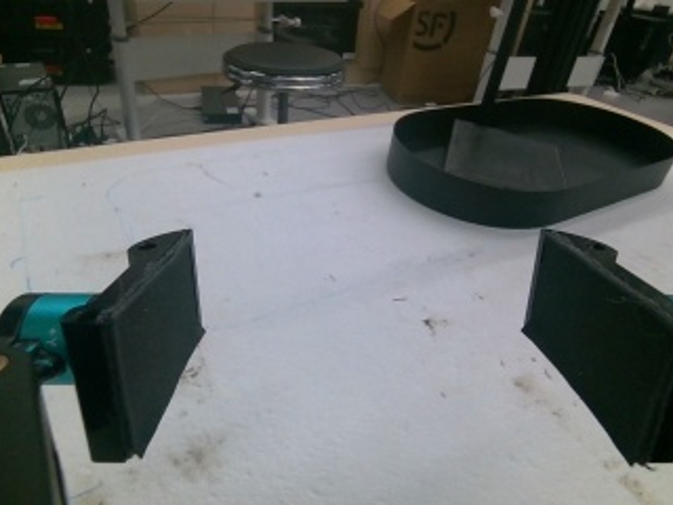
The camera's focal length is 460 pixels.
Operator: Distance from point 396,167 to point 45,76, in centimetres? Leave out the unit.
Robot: 148
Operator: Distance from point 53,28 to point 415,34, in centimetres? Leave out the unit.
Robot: 182
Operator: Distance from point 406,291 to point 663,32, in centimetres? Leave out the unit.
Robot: 396
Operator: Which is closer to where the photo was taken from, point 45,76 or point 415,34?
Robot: point 45,76
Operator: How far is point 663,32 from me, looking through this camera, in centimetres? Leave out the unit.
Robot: 317
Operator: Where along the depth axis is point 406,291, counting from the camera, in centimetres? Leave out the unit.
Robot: 25
